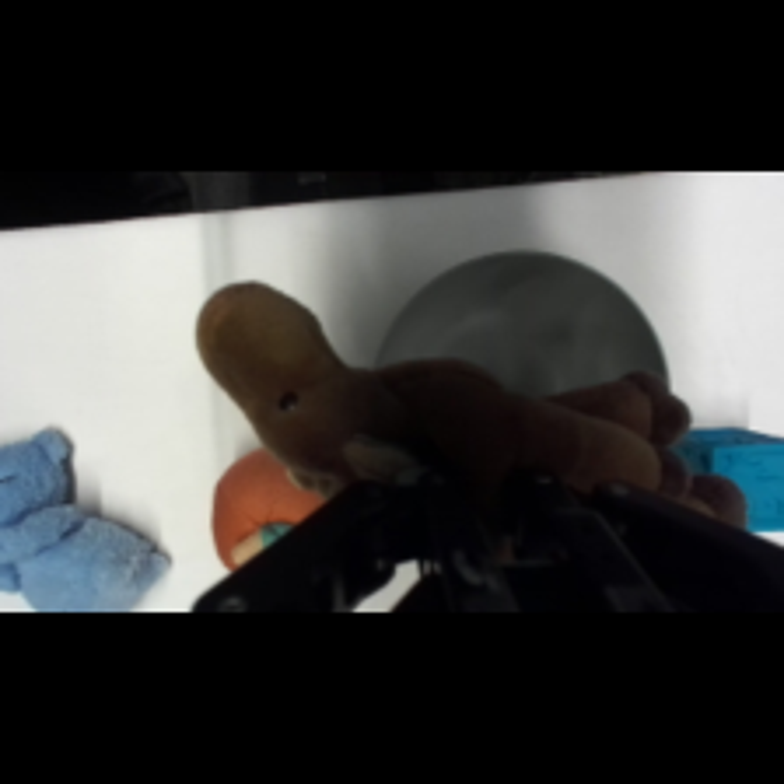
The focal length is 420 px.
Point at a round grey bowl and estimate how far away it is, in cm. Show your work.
Position in the image: (544, 323)
Endpoints: (397, 323), (645, 323)
Size in pixels = 645 − 397 = 248 px
Physical size ≈ 16.0 cm
Depth = focal length × physical size ÷ size in pixels = 420 × 16.0 ÷ 248 = 27.1 cm
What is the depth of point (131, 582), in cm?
29.6
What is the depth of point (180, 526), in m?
0.331
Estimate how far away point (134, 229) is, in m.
0.311
